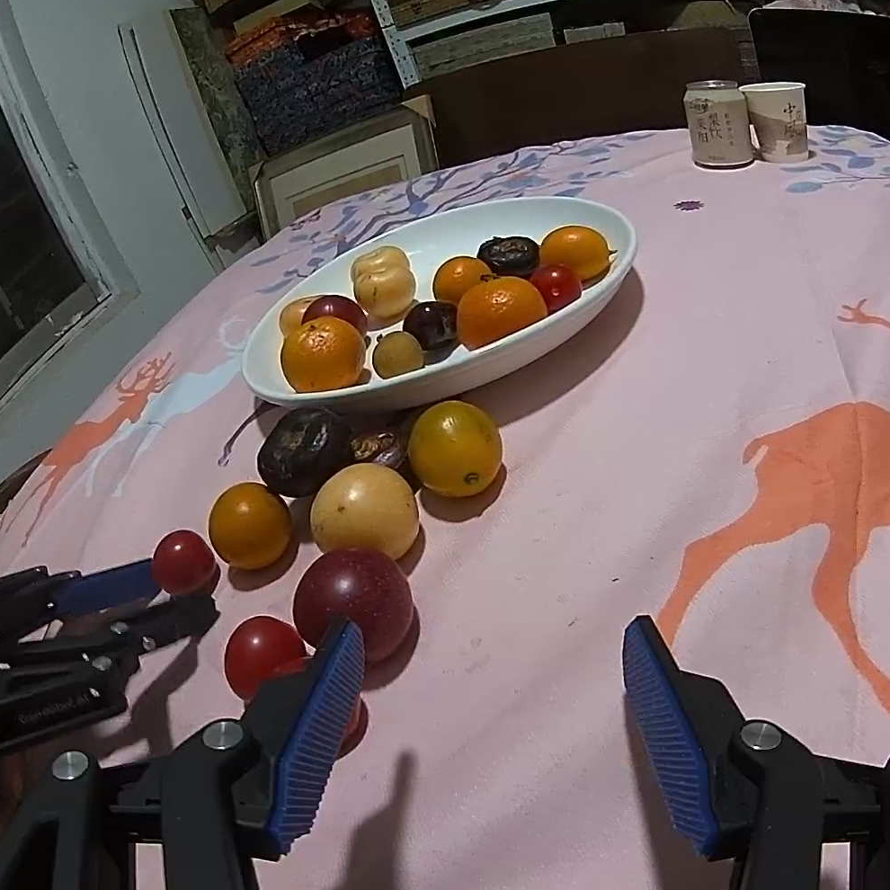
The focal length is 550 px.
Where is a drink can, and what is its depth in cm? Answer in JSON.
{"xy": [713, 123], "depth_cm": 42.7}
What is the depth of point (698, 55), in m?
0.968
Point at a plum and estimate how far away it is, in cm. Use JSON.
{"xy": [355, 601], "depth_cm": 16.2}
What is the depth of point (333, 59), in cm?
125.1
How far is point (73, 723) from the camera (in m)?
0.123
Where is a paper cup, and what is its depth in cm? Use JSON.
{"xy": [780, 119], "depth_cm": 40.6}
